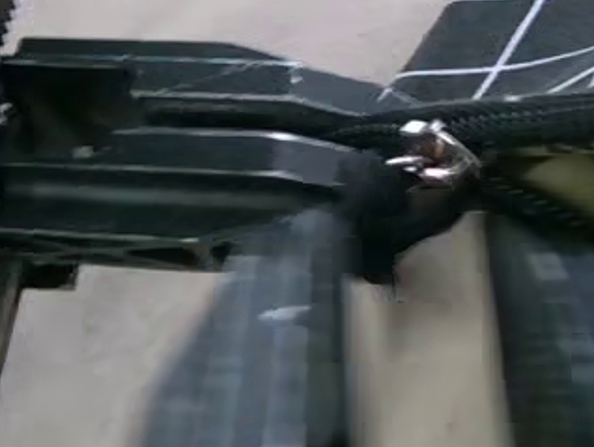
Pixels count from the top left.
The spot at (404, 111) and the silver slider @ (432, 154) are 0.7 centimeters apart.
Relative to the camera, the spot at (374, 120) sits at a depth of 9.5 centimeters.
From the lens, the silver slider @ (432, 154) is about 8.8 centimeters away.
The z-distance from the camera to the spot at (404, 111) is 9.1 centimeters.
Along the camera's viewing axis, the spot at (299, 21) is 22.9 centimeters out.
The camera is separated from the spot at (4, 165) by 11.4 centimeters.
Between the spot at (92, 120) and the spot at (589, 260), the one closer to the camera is the spot at (589, 260).
